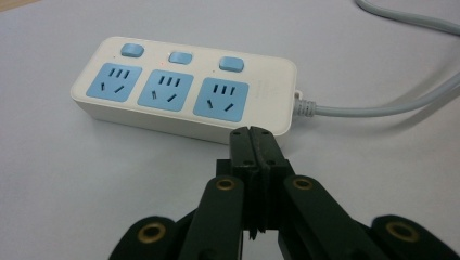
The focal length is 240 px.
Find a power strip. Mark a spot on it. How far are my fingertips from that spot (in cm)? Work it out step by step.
Where the fingertips would meet: pixel (250, 145), depth ~ 11.4 cm
Power strip: pixel (192, 91), depth ~ 17.2 cm
Forward = object depth - fingertip depth = 17.2 - 11.4 = 5.8 cm
Right of the fingertips ~ -3.7 cm
Down from the fingertips ~ -3.6 cm
Total distance = sqrt(forward**2 + right**2 + down**2) = sqrt(5.8**2 + (-3.7)**2 + (-3.6)**2) = 7.8 cm
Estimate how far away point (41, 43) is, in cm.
24.6
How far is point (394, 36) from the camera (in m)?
0.236
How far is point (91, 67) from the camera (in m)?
0.188
